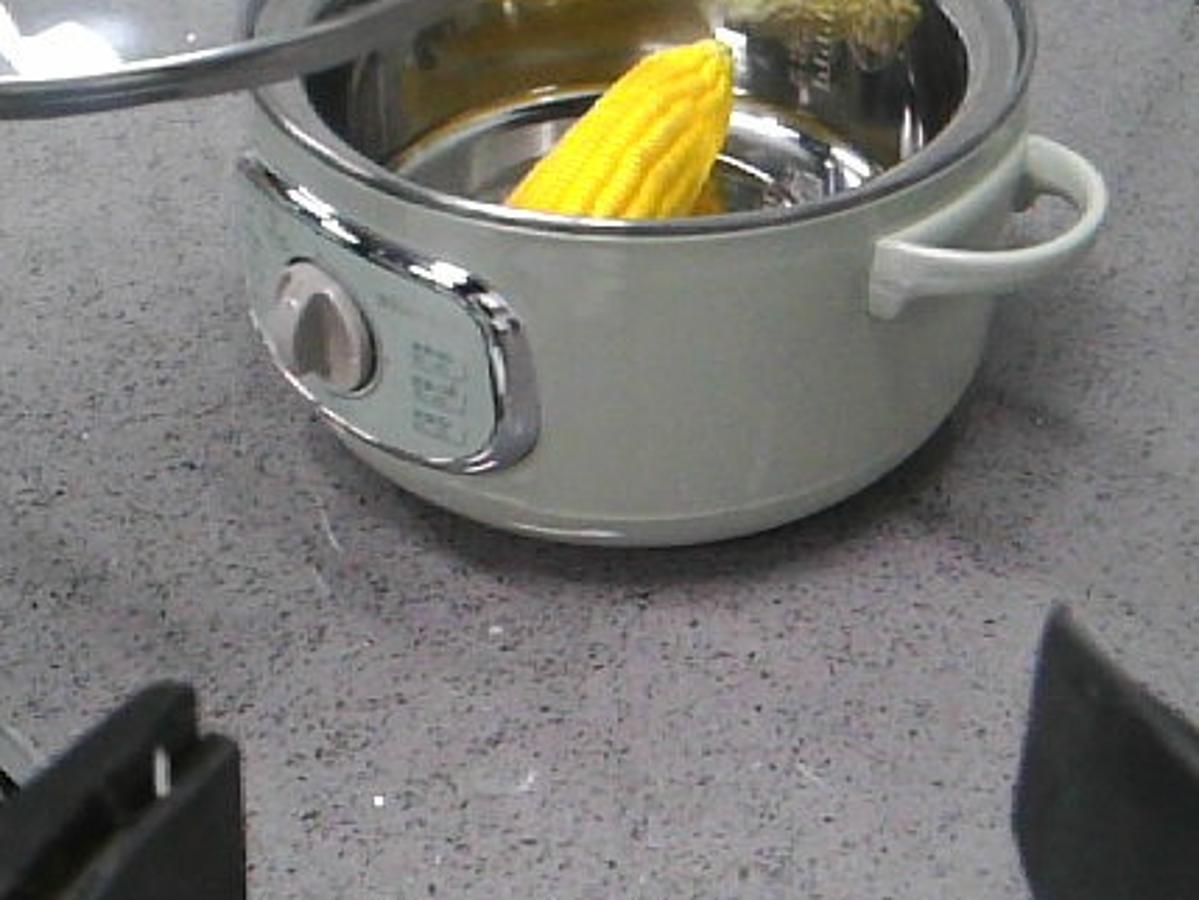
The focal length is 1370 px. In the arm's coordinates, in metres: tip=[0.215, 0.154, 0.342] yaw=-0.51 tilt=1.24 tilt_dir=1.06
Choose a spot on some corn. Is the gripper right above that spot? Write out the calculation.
Corn: pixel (635, 138)
Where the gripper would land: below the picture
Offset right in the picture ≈ 0.008 m
Offset up in the picture ≈ 0.323 m
Picture right, in the arm's axes = (cos(yaw), sin(yaw)) = (cos(-0.51), sin(-0.51)) = (0.873, -0.488)
Picture up, in the arm's axes = (-sin(yaw), cos(yaw)) = (0.488, 0.873)
Move = offset right × picture right + offset up × picture up = 0.008 × (0.873, -0.488) + 0.323 × (0.488, 0.873) = (0.165, 0.278) m
Target = tip + move = (0.215, 0.154) + (0.165, 0.278) = (0.380, 0.432) m
Length of the move = √(0.165² + 0.278²) = 0.323 m
Lined up (within 0.02 m)? 0.323 ≥ 0.02, so no
